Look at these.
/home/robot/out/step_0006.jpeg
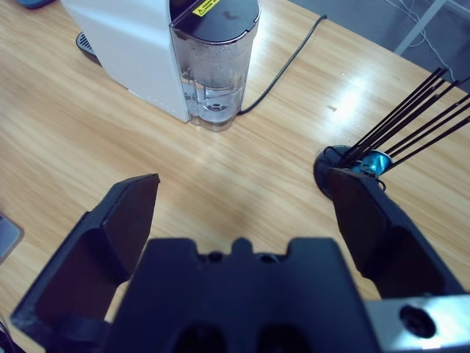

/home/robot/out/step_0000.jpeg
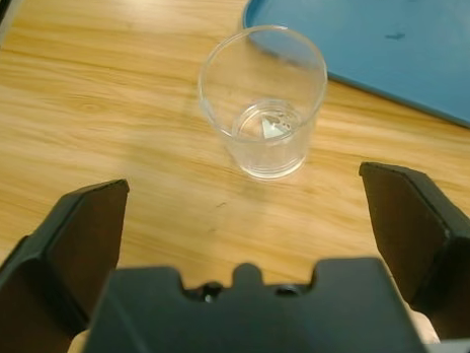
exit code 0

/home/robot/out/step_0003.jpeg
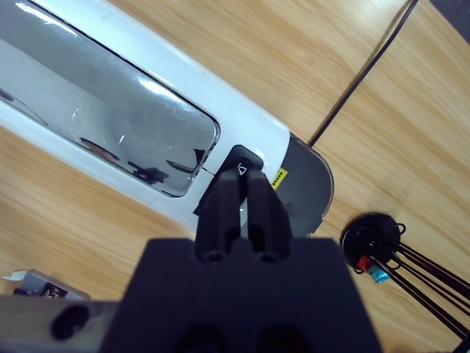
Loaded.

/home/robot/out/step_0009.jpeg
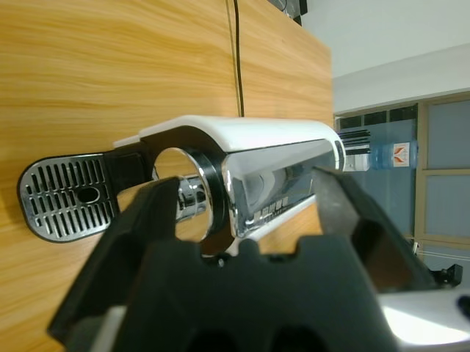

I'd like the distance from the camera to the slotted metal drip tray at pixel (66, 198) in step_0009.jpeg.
0.212 m
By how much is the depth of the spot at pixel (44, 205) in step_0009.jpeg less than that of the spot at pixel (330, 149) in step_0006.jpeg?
0.172 m
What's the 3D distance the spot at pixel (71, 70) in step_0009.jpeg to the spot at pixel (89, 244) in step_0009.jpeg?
0.192 m
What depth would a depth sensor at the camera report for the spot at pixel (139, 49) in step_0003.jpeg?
0.111 m
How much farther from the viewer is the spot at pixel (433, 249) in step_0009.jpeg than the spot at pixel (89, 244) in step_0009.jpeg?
2.184 m
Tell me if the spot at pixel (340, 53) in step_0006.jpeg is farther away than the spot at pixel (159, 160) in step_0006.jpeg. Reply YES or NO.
YES
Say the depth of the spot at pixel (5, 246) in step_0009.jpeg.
0.196 m
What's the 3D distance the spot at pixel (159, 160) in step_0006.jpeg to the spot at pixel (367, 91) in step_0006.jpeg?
0.431 m
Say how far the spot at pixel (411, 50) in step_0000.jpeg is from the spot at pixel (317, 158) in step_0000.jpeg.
0.116 m
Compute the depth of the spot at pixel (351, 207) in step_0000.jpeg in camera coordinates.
0.225 m
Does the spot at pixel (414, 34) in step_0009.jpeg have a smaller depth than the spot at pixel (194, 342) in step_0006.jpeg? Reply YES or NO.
NO
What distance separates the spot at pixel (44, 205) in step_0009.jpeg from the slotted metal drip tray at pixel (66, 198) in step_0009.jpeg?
0.018 m
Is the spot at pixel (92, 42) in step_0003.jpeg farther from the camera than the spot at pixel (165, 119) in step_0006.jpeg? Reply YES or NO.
NO
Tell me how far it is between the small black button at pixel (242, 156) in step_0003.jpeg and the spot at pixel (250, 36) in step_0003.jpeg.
0.268 m
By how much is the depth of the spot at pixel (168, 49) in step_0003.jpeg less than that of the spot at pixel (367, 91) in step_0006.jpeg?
0.327 m
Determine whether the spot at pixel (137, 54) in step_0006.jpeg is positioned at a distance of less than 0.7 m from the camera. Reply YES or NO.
YES
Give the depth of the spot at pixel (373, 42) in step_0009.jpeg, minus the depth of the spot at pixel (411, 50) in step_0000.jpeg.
1.355 m
